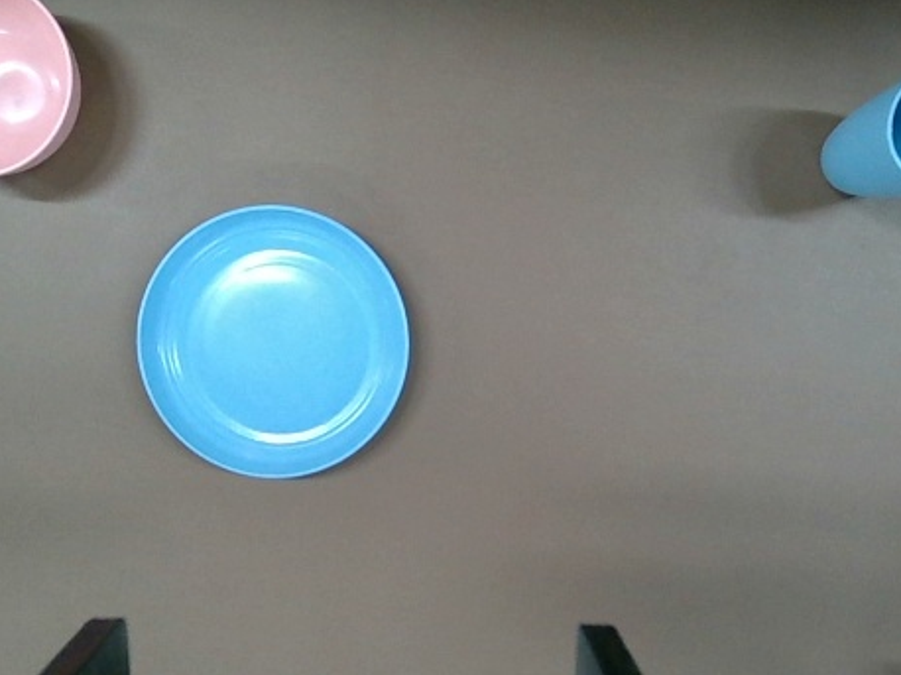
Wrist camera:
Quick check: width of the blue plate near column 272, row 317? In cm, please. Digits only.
19.8

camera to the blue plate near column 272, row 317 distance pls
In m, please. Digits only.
0.571

